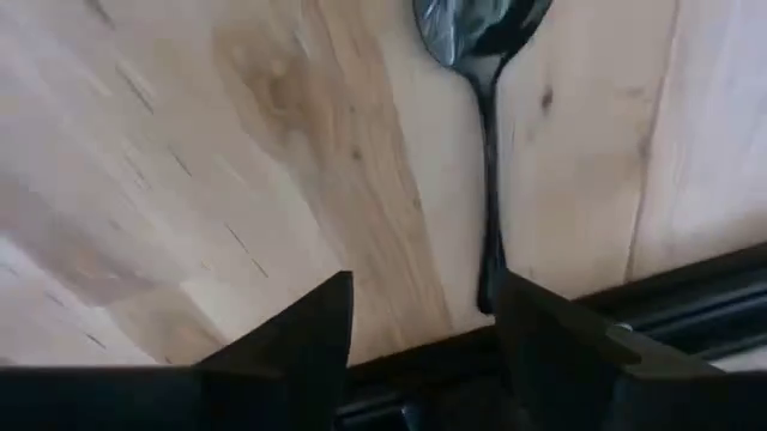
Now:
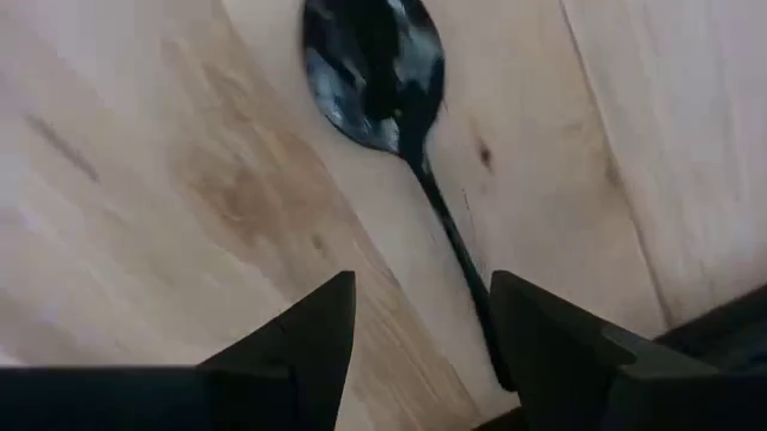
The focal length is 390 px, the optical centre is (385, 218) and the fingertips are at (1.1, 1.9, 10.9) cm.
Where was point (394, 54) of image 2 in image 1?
out of view
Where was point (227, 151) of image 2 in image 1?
[283, 28]
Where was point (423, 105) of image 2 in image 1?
[513, 37]
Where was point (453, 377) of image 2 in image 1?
[441, 300]
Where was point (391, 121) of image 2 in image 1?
[475, 46]
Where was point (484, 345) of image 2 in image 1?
[477, 273]
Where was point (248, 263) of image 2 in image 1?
[278, 162]
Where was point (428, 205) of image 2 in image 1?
[480, 139]
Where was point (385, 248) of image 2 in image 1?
[420, 174]
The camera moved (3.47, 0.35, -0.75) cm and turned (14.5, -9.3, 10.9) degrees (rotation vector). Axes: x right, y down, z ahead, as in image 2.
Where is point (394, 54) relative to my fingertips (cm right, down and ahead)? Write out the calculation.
Same point in image 1: out of view, so can't triangulate
Estimated depth ≈ 11.0 cm
Right of the camera = (x - centre x) * depth / focal length = (394 - 385) * 11.0 / 390 = 0.3 cm
Down from the camera = (y - centre y) * depth / focal length = (54 - 218) * 11.0 / 390 = -4.6 cm
From the fingertips = (right, down, depth) - fingertips = (0.3, -4.6, 11.0) - (1.1, 1.9, 10.9) = (-0.8, -6.5, 0.1) cm
Between the fingers? no
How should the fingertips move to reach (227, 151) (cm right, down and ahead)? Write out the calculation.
Same point in image 1: (283, 28)
Lens distortion: small
Without the rotation = (283, 28) rotated by (-14.5, 9.3, -10.9) degrees = (332, 156)
Shift in x = 332 - 227 = 105 px
Pixels from centre = 332 - 385 = -53 px
Depth = (focal length * move right - pixels from centre * move ahead) / shift = (390 * 3.47 - (-53) * (-0.75)) / 105 = (1353.3 - 39.75) / 105 = 1313.55 / 105 = 12.5 cm
Right of the camera = (x - centre x) * depth / focal length = (227 - 385) * 12.5 / 390 = -5.1 cm
Down from the camera = (y - centre y) * depth / focal length = (151 - 218) * 12.5 / 390 = -2.1 cm
From the fingertips = (right, down, depth) - fingertips = (-5.1, -2.1, 12.5) - (1.1, 1.9, 10.9) = (-6.2, -4.0, 1.6) cm
Between the fingers? no
